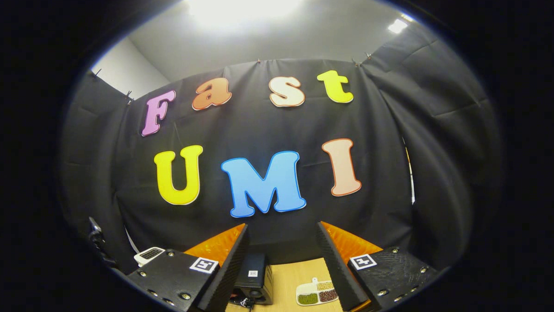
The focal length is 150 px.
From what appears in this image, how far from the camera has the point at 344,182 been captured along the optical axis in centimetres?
61.4

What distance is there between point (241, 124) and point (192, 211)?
0.523 metres

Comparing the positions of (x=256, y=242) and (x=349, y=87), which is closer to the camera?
(x=256, y=242)

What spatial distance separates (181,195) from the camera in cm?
56.6

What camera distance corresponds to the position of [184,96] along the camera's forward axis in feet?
2.175

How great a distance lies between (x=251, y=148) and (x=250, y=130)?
9.6 centimetres

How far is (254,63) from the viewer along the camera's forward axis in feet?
2.435

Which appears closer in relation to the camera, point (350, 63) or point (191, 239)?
point (191, 239)

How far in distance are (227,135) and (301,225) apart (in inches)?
22.39

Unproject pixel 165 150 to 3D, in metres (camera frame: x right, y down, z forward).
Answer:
(-0.570, -0.038, 0.594)

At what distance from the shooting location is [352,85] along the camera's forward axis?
0.724 m

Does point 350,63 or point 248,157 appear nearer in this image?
point 248,157

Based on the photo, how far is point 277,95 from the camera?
0.693 metres

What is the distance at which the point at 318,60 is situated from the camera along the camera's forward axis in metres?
0.775

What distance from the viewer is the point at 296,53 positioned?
2.762 ft

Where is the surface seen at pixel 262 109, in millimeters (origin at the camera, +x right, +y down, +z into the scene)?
(-69, -252, 675)

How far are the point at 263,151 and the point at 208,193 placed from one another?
0.327 metres
